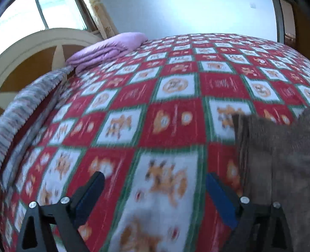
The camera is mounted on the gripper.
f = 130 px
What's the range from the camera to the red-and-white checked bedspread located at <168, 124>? Maybe 7.5 inches.
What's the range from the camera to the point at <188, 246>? Maybe 2.9 inches.
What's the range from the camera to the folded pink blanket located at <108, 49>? Maybe 25.2 inches.
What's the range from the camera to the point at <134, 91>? Maybe 11.3 inches.
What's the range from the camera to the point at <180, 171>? Maybe 5.3 inches.
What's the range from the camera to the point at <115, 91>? Maybe 12.6 inches.
